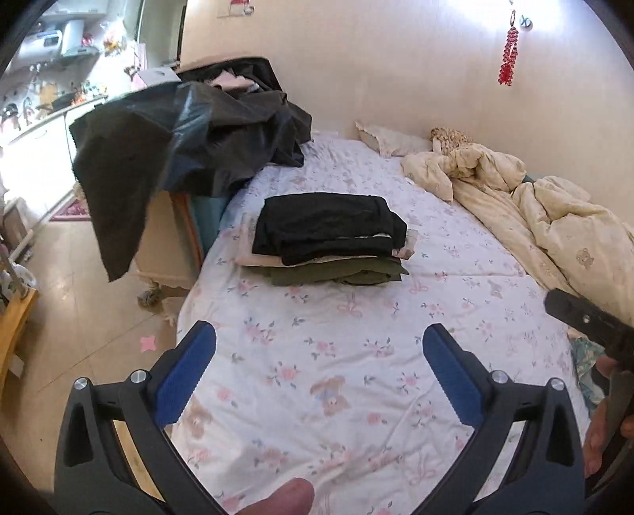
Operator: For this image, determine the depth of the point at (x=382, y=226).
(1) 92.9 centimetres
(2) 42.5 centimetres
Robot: (2) 42.5 centimetres
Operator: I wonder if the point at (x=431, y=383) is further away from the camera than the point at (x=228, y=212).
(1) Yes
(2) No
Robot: (2) No
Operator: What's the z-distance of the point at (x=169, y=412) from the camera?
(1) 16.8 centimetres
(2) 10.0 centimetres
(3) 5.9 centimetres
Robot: (3) 5.9 centimetres
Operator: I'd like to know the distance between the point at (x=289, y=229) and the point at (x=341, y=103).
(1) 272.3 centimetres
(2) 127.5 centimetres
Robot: (2) 127.5 centimetres
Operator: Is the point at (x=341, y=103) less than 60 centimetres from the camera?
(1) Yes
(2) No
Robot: (2) No
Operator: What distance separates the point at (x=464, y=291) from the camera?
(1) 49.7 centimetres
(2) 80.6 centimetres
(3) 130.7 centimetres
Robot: (1) 49.7 centimetres
